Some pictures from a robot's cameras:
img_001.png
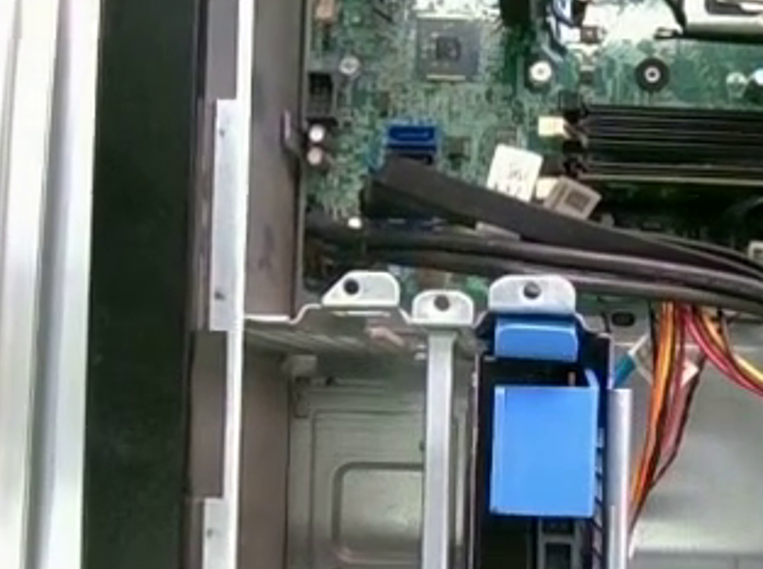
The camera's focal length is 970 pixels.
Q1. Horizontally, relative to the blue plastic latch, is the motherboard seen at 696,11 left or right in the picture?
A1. Right.

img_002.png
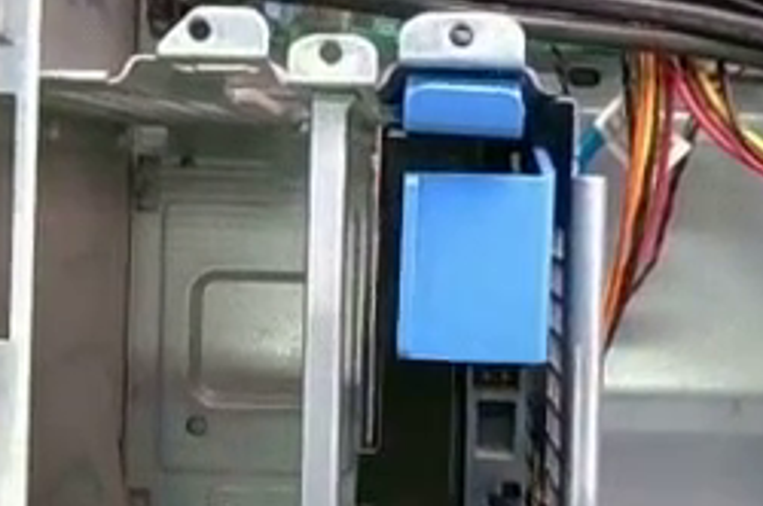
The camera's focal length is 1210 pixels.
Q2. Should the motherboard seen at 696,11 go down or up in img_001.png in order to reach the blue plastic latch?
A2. Down.

